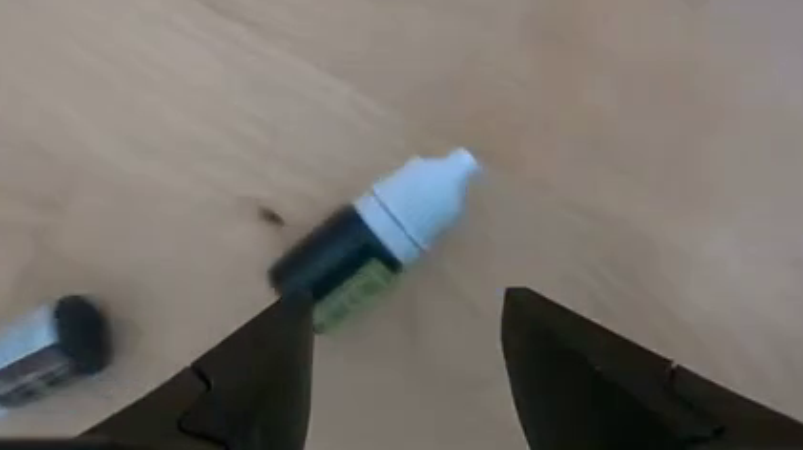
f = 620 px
**Question:** Seen from the camera, which direction should I sweep my arm to get from the small shaker @ x=20, y=363 over to the white cap @ x=418, y=201: right or left?
**Answer:** right

**Question:** Panning a tight window horizontally from the white cap @ x=418, y=201 toward the small shaker @ x=20, y=363: is that a pan to the right or left?
**Answer:** left

